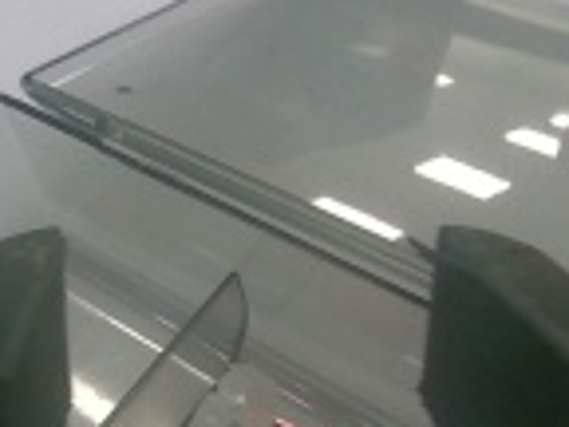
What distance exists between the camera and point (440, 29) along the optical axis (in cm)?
23.8

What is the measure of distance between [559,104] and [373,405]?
91 mm

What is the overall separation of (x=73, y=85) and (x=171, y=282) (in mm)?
78

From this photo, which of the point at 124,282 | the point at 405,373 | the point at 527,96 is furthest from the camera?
the point at 527,96

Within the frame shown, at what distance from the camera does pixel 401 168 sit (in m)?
0.21

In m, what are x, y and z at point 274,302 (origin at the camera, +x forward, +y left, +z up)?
(0.188, 0.003, -0.020)

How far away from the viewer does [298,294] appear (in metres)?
0.19

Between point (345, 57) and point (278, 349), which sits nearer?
point (278, 349)

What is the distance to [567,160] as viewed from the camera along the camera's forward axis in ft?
0.67

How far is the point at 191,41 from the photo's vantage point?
0.817 feet

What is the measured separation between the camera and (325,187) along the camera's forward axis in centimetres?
20.8

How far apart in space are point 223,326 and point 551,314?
9.7cm

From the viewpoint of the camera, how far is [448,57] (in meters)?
0.23

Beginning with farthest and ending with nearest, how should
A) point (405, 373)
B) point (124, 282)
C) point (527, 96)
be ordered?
point (527, 96)
point (124, 282)
point (405, 373)

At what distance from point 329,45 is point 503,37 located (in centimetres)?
4.4

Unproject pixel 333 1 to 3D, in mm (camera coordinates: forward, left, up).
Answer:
(252, -13, 59)

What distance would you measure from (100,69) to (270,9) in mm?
51

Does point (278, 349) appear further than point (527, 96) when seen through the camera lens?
No

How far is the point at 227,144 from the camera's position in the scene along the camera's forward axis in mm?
221

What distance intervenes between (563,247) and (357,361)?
5.1 cm

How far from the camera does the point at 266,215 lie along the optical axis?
0.489 feet

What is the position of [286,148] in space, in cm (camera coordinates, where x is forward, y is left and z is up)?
(21.8, 0.0, 1.6)
